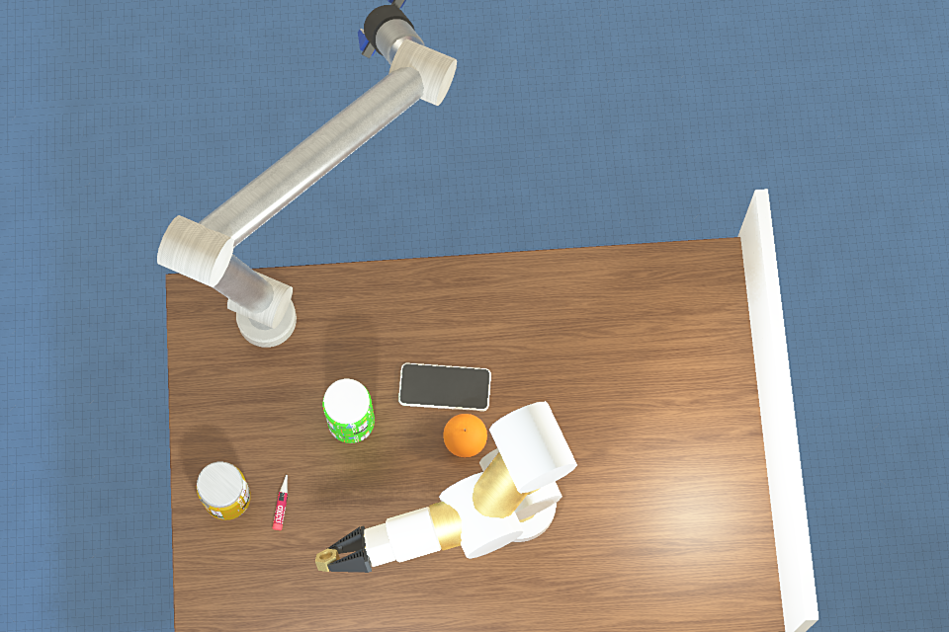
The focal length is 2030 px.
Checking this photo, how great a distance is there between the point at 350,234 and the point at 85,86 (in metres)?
0.665

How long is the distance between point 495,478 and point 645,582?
43.3cm

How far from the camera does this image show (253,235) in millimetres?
4253

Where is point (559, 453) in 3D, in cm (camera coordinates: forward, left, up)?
(287.1, -11.9, -19.5)

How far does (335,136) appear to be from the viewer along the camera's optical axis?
9.457 ft

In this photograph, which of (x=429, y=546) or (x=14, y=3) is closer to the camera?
(x=429, y=546)

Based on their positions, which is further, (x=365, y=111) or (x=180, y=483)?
(x=180, y=483)

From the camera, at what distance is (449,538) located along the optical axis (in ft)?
9.778

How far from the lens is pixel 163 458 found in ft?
13.492

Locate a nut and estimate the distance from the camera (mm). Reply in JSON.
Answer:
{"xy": [326, 559], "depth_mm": 3000}

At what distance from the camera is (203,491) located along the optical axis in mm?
3173

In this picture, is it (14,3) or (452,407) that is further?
(14,3)

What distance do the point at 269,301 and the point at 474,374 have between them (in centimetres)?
36.9

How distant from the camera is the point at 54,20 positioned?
4399mm

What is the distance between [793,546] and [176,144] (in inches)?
71.17

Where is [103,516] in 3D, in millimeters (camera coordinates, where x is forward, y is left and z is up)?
(4077, 744, -403)

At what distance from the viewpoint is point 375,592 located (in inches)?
127.05

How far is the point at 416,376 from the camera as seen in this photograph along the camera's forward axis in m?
3.323
